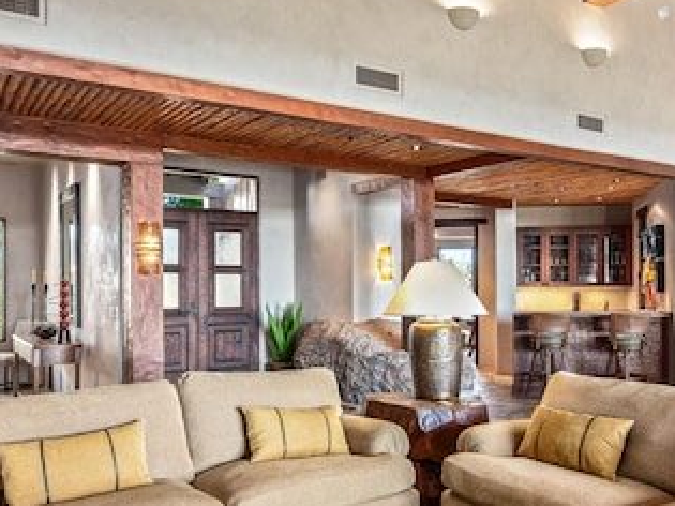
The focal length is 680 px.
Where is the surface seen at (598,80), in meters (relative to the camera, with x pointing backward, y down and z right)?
(-6.43, -1.62, 2.48)

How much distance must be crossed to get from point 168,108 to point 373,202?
13.7ft

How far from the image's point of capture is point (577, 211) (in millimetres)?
11159

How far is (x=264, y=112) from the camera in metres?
4.75

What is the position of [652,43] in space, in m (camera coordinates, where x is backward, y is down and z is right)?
(-6.83, -2.09, 3.17)

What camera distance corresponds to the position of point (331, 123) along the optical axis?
499 centimetres

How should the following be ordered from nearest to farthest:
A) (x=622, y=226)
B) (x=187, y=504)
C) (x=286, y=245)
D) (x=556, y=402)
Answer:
(x=187, y=504), (x=556, y=402), (x=286, y=245), (x=622, y=226)

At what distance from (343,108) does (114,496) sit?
317 cm

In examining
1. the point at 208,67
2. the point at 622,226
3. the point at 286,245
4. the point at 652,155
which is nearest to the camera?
the point at 208,67

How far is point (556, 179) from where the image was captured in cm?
774

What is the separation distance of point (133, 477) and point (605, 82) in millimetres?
5565

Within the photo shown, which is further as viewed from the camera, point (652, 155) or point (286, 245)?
point (286, 245)

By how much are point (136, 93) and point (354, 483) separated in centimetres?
278

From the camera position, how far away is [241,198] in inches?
358

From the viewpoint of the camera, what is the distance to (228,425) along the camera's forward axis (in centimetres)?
334

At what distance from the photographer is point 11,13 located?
396 cm

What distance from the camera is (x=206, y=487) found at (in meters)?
3.02

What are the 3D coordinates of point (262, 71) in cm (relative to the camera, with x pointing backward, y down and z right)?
(-469, -120, -49)

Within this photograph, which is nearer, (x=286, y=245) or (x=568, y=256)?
(x=286, y=245)

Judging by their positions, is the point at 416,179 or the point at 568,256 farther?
the point at 568,256

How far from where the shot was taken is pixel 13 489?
8.70 ft

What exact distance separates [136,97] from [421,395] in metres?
2.64

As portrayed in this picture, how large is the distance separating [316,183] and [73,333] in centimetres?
339
